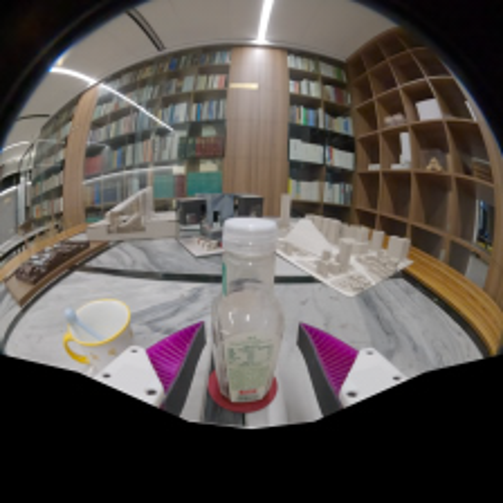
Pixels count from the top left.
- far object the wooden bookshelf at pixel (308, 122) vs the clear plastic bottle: wooden bookshelf
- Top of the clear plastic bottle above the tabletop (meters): 0.213
